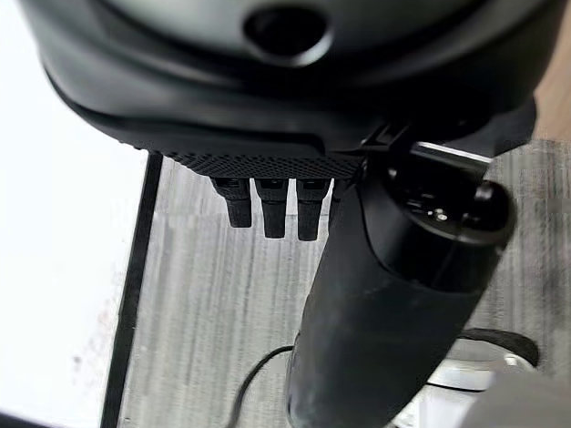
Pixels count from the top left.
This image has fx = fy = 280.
Q: Say the depth of the spot at pixel [324, 302]. Reply in plain English.
A: Around 2.7 inches.
Q: Give the depth of the spot at pixel [259, 298] relative to the camera. Reply in plain English.
A: It's 23.5 inches away.
Q: How far does the camera sit from the spot at pixel [341, 376]? Reply in plain English.
A: That's 2.8 inches.
Q: How much distance separates the camera from the spot at pixel [92, 202]? Reply in plain English.
A: It's 26.2 inches away.
Q: Say the depth of the spot at pixel [186, 255]. Reply in plain English.
A: Roughly 27.6 inches.
